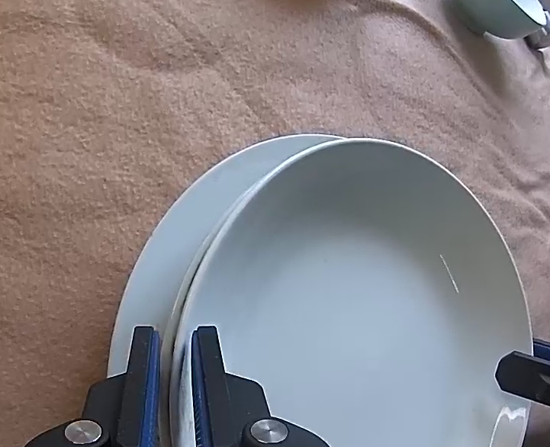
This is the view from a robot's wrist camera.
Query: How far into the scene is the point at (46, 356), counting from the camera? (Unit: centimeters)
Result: It's 14.7 cm away.
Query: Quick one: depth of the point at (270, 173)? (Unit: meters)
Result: The point at (270, 173) sits about 0.148 m away.
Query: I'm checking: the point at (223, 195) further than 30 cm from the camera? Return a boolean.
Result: false
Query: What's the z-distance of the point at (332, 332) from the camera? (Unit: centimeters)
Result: 17.4 cm.
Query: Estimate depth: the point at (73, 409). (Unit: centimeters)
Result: Looks like 14.7 cm.
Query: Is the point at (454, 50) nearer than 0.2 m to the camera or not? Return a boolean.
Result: false
